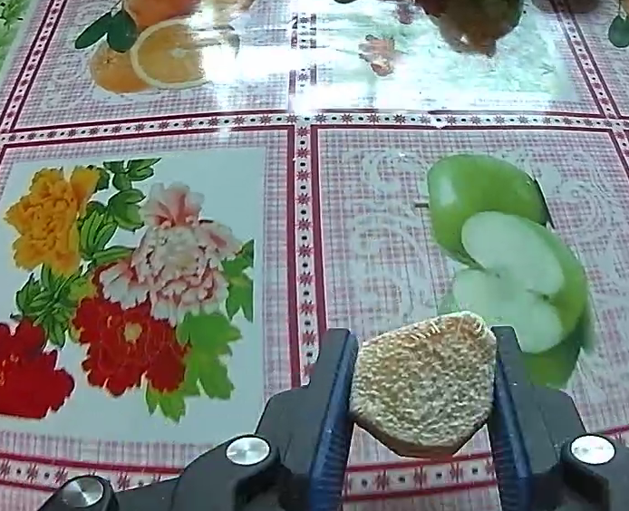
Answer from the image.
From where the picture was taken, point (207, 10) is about 23.0 centimeters away.
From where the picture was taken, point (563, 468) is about 7.5 centimeters away.
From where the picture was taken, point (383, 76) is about 20.9 centimeters away.
